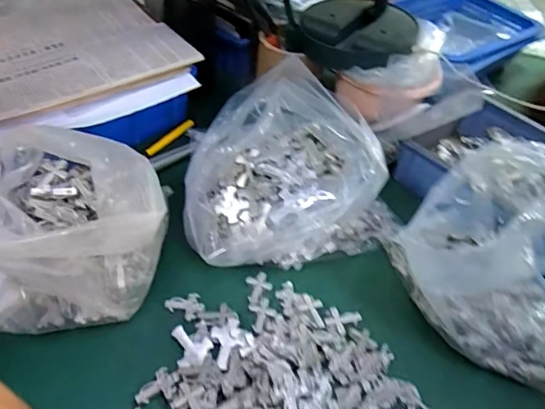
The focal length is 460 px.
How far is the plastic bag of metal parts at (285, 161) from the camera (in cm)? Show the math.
Opposite edges: (199, 257), (347, 109)
Real span ~ 21.6 cm
Span in pixels = sqrt((347 - 199)**2 + (257 - 109)**2) = 209 px
Distance = focal length * real span / span in pixels = 460 * 21.6 / 209 = 47.5 cm
